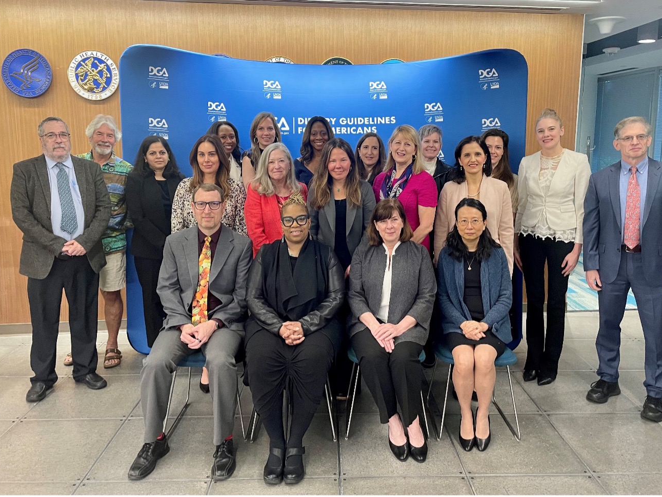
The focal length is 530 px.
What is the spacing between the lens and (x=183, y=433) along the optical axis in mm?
3069

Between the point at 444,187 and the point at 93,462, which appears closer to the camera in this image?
the point at 93,462

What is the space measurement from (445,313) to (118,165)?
2512 millimetres

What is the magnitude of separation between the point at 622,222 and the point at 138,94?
3.36 metres

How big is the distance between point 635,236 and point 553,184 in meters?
0.59

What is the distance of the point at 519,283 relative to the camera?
12.2ft

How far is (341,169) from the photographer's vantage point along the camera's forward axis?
3.25 metres

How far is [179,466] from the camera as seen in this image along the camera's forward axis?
8.94ft

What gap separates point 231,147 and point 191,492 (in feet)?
7.64

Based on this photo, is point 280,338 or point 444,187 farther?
point 444,187

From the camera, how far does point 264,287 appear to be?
2984mm

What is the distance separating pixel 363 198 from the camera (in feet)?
10.9

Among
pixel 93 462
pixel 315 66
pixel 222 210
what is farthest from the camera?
pixel 315 66

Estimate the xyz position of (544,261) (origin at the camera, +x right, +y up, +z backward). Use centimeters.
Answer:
(146, -9, -359)

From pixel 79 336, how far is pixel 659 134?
6.88 m

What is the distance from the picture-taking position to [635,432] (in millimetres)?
2998

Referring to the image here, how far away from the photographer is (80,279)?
11.7 ft

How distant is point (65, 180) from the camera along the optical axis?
3.49 m

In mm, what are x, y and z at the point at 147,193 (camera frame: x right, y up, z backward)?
(-1245, 371, -3621)

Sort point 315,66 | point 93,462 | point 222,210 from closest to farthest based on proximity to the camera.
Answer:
point 93,462
point 222,210
point 315,66

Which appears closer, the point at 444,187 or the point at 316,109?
the point at 444,187

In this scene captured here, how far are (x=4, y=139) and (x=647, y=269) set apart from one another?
489cm

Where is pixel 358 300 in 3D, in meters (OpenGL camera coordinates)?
(0.16, -0.30, -3.01)
